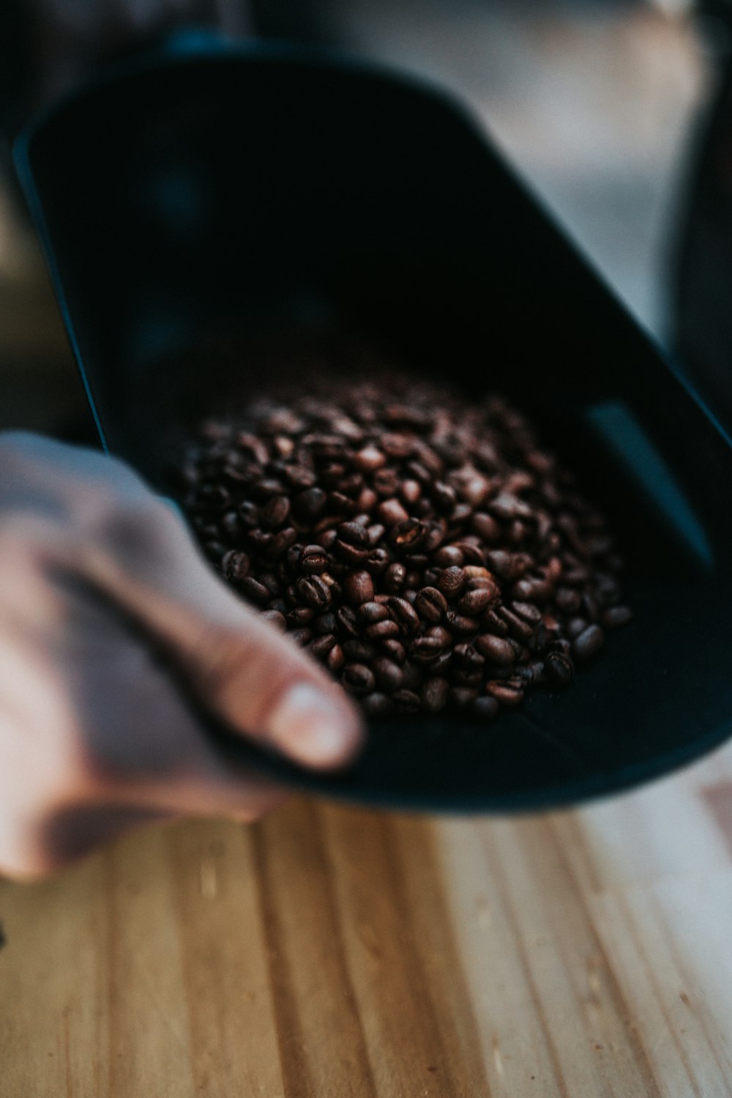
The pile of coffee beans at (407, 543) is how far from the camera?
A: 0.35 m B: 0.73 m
A
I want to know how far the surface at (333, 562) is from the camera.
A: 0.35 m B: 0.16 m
A
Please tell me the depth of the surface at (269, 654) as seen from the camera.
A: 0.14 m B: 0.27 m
B
